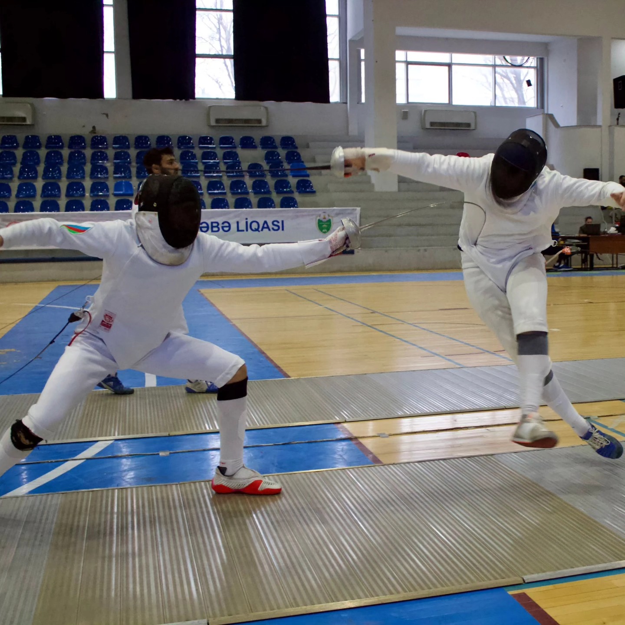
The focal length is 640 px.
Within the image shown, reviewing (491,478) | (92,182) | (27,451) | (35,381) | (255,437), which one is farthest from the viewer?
(92,182)

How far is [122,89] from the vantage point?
1389cm

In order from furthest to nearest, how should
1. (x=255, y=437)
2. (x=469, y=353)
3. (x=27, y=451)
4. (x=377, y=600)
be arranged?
(x=469, y=353), (x=255, y=437), (x=27, y=451), (x=377, y=600)

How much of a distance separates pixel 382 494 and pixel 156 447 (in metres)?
1.06

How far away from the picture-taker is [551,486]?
2.33 meters

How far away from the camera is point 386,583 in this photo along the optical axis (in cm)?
173

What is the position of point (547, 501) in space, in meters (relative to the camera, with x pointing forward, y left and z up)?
(2.20, -0.81, -0.65)

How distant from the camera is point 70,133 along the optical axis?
45.2 feet

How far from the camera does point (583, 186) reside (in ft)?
7.65

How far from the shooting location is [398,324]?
5.91m

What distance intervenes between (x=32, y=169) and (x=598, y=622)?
1275cm

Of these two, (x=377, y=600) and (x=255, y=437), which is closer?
(x=377, y=600)

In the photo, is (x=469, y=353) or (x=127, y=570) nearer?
(x=127, y=570)

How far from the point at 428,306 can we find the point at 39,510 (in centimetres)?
533

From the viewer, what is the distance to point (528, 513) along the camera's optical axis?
2119mm

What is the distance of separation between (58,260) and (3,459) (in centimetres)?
894

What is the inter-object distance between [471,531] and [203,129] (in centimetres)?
1365

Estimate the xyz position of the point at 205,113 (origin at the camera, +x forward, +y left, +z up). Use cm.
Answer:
(1440, 241, 448)

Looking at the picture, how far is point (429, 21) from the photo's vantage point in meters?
13.0

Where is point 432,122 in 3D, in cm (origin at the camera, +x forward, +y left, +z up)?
(1549, -292, 462)

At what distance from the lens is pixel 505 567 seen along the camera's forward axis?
70.2 inches

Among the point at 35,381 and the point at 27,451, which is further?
the point at 35,381

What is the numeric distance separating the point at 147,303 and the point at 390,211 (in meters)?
10.9
